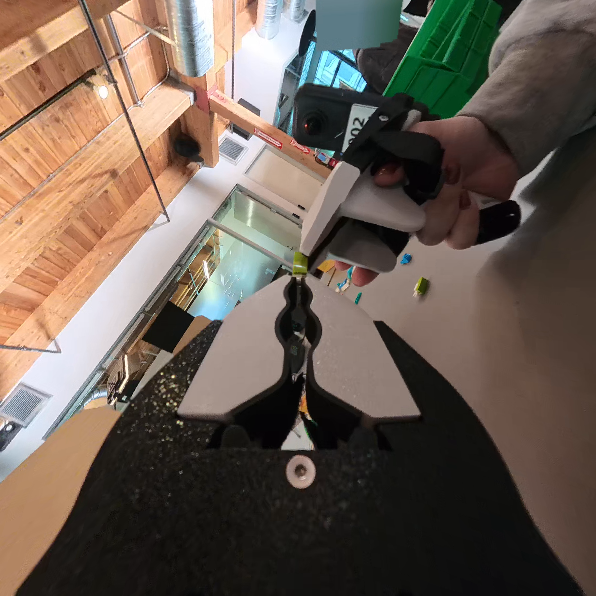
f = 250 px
The estimated depth of the green bin seen at <451, 48> from the camera is three hundred sixty-seven millimetres.
Going straight from the grey table seen at <516, 371> to the green bin seen at <451, 48> covers four hundred seventy-nine millimetres.
When the grey table seen at <516, 371> and pixel <246, 121> are compared by distance to the camera, the closer is the grey table seen at <516, 371>.
